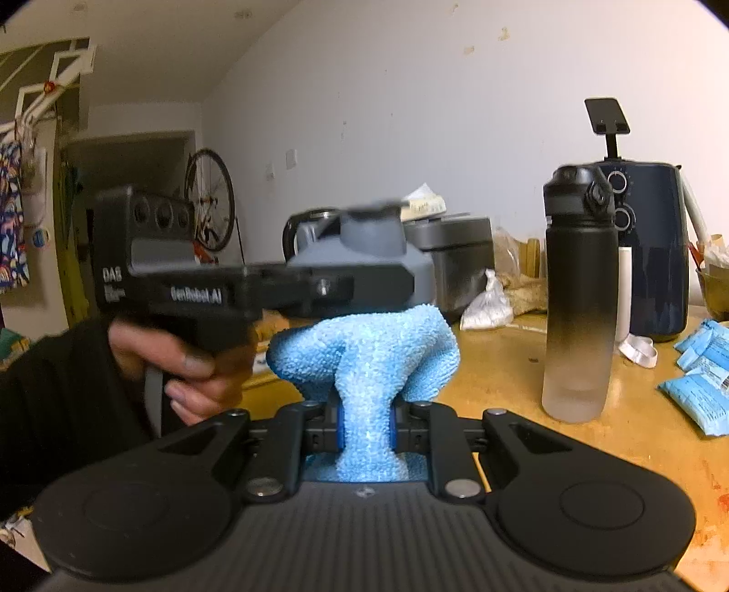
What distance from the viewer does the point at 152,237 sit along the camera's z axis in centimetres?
17.8

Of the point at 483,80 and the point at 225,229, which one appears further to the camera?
the point at 225,229

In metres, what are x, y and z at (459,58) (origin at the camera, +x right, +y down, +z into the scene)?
(0.326, -0.836, 0.880)

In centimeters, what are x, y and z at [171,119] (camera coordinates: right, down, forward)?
(-160.0, -157.4, 219.3)

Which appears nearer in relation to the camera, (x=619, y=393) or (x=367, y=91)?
(x=619, y=393)

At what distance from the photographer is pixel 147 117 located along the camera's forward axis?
2.048 m

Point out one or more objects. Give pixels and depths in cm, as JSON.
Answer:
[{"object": "container", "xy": [365, 260], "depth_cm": 15.6}, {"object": "blue cloth", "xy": [365, 360], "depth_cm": 11.0}]

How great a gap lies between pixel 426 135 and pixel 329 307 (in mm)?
1125

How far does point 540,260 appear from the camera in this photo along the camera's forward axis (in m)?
0.860

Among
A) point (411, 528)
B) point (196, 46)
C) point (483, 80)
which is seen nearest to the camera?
point (411, 528)

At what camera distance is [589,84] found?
0.631 metres

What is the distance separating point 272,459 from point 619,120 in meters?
0.624

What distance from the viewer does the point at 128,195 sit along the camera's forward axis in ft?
0.495

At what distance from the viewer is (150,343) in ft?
0.575

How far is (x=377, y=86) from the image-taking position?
1.145 metres

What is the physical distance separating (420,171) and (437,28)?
1.890 feet

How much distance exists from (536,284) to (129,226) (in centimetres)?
81.1

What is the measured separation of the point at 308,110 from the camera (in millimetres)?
1449
